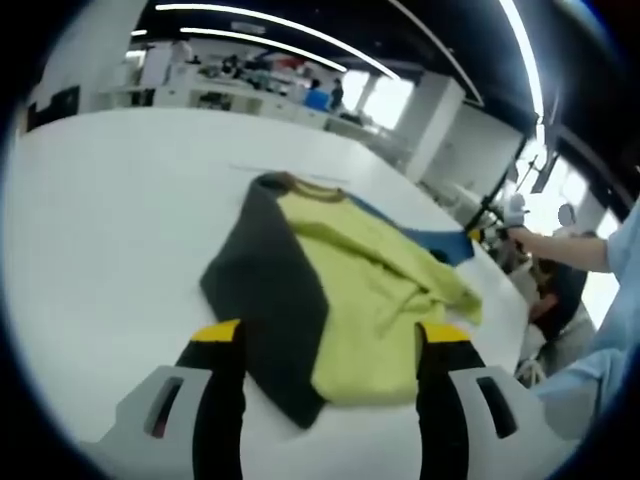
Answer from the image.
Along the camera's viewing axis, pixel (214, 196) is 280 mm out.
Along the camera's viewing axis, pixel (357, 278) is 262 mm out.
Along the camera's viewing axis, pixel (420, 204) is 654 mm out.
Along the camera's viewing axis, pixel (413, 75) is 3841 mm out.
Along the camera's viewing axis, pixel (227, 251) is 212 mm out.
